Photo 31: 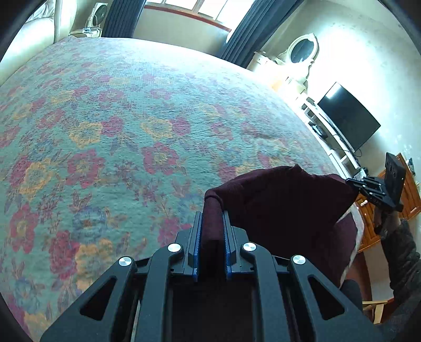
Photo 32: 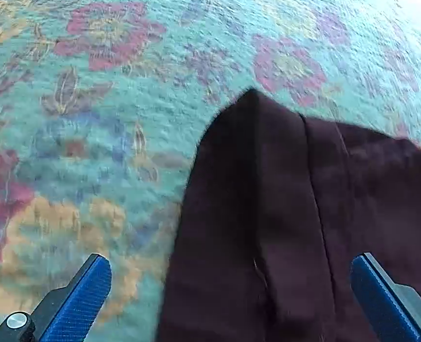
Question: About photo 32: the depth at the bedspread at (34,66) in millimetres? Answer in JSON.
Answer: {"estimate_mm": 146}

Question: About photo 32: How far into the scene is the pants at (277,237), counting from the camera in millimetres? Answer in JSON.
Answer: {"estimate_mm": 143}

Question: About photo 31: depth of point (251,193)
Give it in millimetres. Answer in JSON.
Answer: {"estimate_mm": 167}

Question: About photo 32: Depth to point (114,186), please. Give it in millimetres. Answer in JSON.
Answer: {"estimate_mm": 135}

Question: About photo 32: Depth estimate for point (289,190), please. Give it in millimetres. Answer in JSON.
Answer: {"estimate_mm": 152}

